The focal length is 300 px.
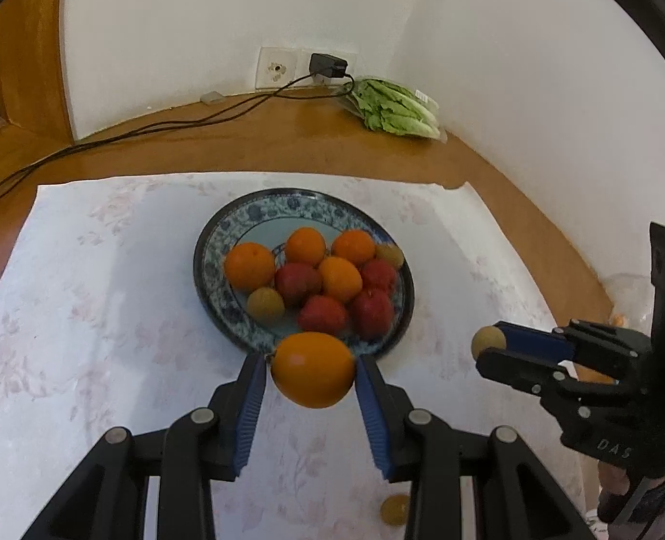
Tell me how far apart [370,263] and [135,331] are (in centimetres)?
17.9

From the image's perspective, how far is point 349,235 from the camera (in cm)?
23.4

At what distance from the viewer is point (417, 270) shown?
0.286 metres

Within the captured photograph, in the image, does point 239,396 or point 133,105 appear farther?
point 133,105

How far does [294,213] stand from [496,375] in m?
0.213

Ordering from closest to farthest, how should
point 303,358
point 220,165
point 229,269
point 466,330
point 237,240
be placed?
point 303,358
point 229,269
point 237,240
point 466,330
point 220,165

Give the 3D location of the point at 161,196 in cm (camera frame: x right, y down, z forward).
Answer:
(-16.6, -7.5, 24.9)

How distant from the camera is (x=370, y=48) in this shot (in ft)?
1.866

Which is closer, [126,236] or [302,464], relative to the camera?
[302,464]

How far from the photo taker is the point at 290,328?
0.201 metres

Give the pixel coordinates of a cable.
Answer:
(152,129)

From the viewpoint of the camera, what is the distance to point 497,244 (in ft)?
1.191

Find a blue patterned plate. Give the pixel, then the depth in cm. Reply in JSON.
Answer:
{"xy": [214, 264], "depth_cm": 20.7}

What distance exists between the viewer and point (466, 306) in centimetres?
27.8

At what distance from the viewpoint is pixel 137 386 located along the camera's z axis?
0.145m

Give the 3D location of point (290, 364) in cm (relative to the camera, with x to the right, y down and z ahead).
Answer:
(-1.6, 3.6, 10.8)

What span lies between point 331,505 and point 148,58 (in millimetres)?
541

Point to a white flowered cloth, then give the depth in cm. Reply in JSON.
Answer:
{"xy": [80, 341], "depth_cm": 14.4}

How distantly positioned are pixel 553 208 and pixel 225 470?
77.6cm

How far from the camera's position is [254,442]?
152mm
